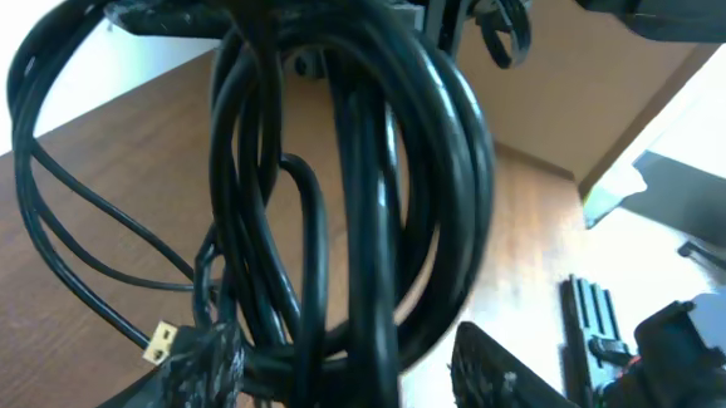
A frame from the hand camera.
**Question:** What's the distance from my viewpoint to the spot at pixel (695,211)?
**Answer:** 237.6 cm

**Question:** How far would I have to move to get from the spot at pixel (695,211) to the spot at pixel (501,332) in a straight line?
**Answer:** 256.9 cm

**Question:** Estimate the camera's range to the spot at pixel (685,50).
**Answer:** 67.1 cm

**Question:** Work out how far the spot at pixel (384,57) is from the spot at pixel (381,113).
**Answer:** 1.1 cm

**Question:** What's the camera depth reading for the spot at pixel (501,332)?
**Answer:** 50.1 cm

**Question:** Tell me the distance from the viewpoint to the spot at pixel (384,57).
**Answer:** 8.0 cm

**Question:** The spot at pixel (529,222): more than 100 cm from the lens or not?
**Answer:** no

